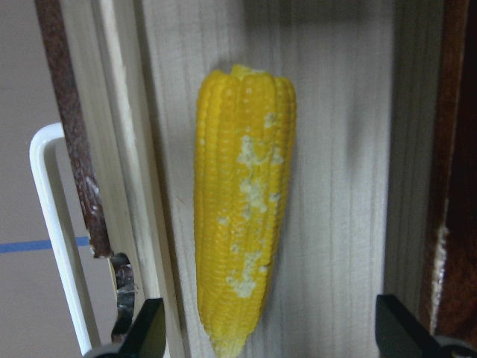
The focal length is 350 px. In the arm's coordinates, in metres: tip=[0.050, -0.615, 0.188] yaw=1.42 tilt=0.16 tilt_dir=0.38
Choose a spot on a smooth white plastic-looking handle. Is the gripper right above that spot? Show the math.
Smooth white plastic-looking handle: at (43, 163)
Where the gripper would land: (259, 274)
Offset right in the picture ≈ -0.106 m
Offset up in the picture ≈ 0.064 m
Picture right, in the arm's axes = (cos(yaw), sin(yaw)) = (cos(1.42), sin(1.42)) = (0.150, 0.989)
Picture up, in the arm's axes = (-sin(yaw), cos(yaw)) = (-0.989, 0.150)
Move = offset right × picture right + offset up × picture up = -0.106 × (0.150, 0.989) + 0.064 × (-0.989, 0.150) = (-0.079, -0.095) m
New position = tip + move = (0.050, -0.615) + (-0.079, -0.095) = (-0.029, -0.710) m
Distance to move = √((-0.079)² + (-0.095)²) = 0.124 m
Lined up (within 0.02 m)? 0.124 ≥ 0.02, so no
